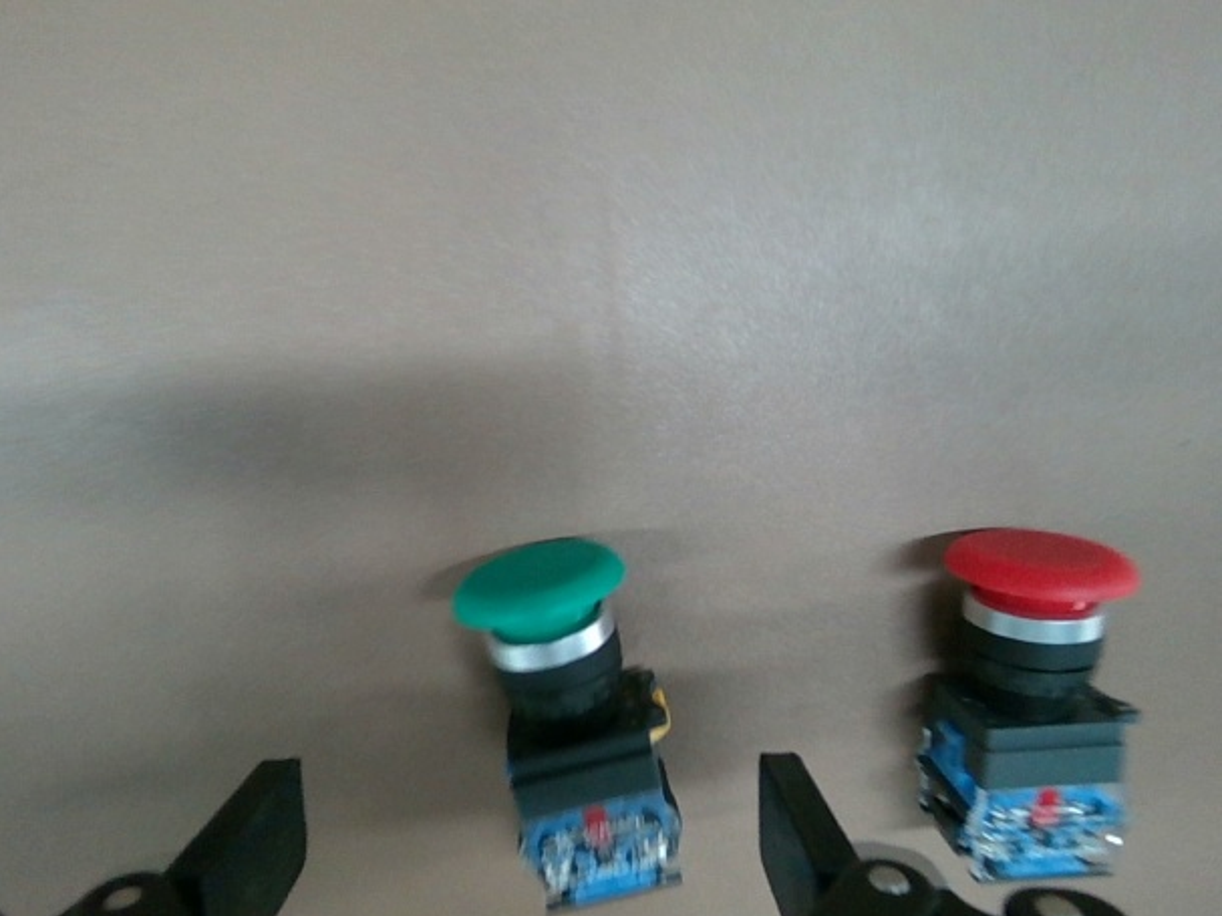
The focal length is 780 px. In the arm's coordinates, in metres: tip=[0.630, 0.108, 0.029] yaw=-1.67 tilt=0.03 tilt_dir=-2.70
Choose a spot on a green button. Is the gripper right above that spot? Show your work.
Green button: at (560, 735)
Where the gripper would land: (532, 754)
Offset right in the picture ≈ 0.007 m
Offset up in the picture ≈ 0.003 m
Picture right, in the arm's axes = (cos(yaw), sin(yaw)) = (cos(-1.67), sin(-1.67)) = (-0.099, -0.995)
Picture up, in the arm's axes = (-sin(yaw), cos(yaw)) = (0.995, -0.099)
Move = offset right × picture right + offset up × picture up = 0.007 × (-0.099, -0.995) + 0.003 × (0.995, -0.099) = (0.002, -0.007) m
Goal = tip + move = (0.630, 0.108) + (0.002, -0.007) = (0.632, 0.101) m
Length of the move = √(0.002² + (-0.007)²) = 0.007 m
Lined up (within 0.02 m)? 0.007 < 0.02, so yes
